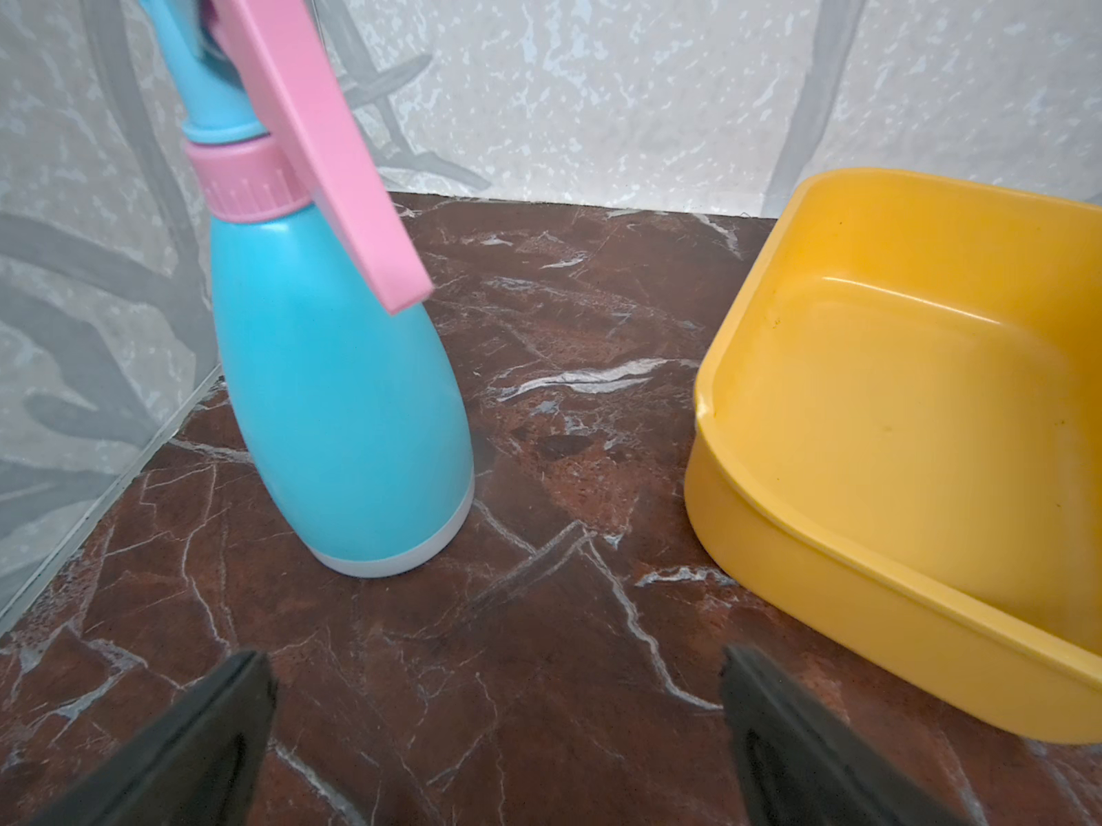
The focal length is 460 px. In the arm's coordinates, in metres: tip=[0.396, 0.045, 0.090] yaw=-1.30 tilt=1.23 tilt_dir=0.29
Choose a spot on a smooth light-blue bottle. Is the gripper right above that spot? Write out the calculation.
Smooth light-blue bottle: at (346, 403)
Going straight down, the gripper lands at: (505, 751)
Error right in the picture ≈ -0.043 m
Error up in the picture ≈ 0.067 m
Picture right, in the arm's axes = (cos(yaw), sin(yaw)) = (cos(-1.30), sin(-1.30)) = (0.267, -0.964)
Picture up, in the arm's axes = (-sin(yaw), cos(yaw)) = (0.964, 0.267)
Move = error right × picture right + error up × picture up = -0.043 × (0.267, -0.964) + 0.067 × (0.964, 0.267) = (0.053, 0.059) m
Target = tip + move = (0.396, 0.045) + (0.053, 0.059) = (0.449, 0.104) m
Distance to move = √(0.053² + 0.059²) = 0.079 m
Lined up (within 0.02 m)? 0.079 ≥ 0.02, so no
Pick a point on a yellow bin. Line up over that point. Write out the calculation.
Yellow bin: at (920, 480)
Going straight down, the gripper lands at: (505, 751)
Error right in the picture ≈ 0.184 m
Error up in the picture ≈ 0.089 m
Picture right, in the arm's axes = (cos(yaw), sin(yaw)) = (cos(-1.30), sin(-1.30)) = (0.267, -0.964)
Picture up, in the arm's axes = (-sin(yaw), cos(yaw)) = (0.964, 0.267)
Move = error right × picture right + error up × picture up = 0.184 × (0.267, -0.964) + 0.089 × (0.964, 0.267) = (0.135, -0.154) m
Target = tip + move = (0.396, 0.045) + (0.135, -0.154) = (0.531, -0.109) m
Distance to move = √(0.135² + (-0.154)²) = 0.205 m
Already lined up (within 0.02 m)? 0.205 ≥ 0.02, so no
